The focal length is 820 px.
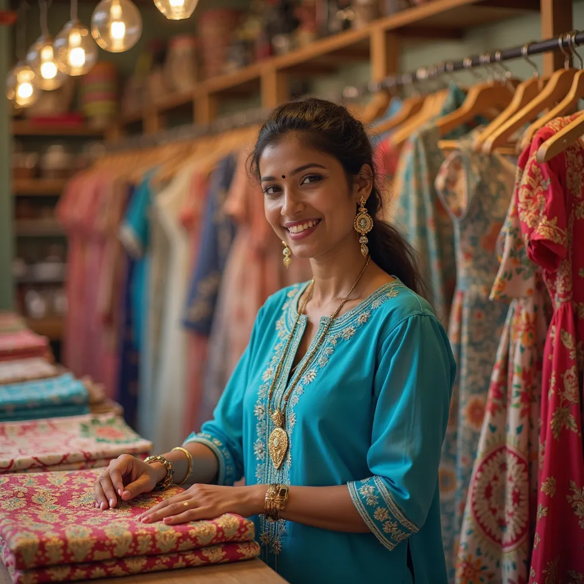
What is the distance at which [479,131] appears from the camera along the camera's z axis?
2154 mm

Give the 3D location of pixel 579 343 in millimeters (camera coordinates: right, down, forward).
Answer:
(573, 102, 1636)

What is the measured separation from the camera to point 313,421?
145cm

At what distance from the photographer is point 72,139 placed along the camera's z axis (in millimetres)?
6512

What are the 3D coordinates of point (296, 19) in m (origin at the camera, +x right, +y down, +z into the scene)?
(0.02, -1.20, 3.61)

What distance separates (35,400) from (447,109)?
140 cm

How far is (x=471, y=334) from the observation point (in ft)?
6.81

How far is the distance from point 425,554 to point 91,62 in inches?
60.4

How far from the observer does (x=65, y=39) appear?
2.17 metres

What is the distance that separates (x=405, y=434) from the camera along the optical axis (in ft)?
4.40

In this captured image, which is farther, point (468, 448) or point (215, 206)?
point (215, 206)

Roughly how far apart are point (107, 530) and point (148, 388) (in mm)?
3143

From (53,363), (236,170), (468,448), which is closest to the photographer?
(468,448)

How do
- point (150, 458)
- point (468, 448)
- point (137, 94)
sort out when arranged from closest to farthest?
point (150, 458) < point (468, 448) < point (137, 94)

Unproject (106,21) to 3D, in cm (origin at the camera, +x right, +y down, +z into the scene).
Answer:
(-42, -61, 185)

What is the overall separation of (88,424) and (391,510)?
0.87 meters

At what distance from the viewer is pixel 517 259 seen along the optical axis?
1.76 metres

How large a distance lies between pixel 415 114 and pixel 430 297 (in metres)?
0.76

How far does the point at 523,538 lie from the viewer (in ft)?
5.74

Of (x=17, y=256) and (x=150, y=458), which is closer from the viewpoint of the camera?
(x=150, y=458)

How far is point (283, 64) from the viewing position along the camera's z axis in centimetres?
353

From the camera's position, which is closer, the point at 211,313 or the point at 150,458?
the point at 150,458

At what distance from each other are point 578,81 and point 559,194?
0.34 m
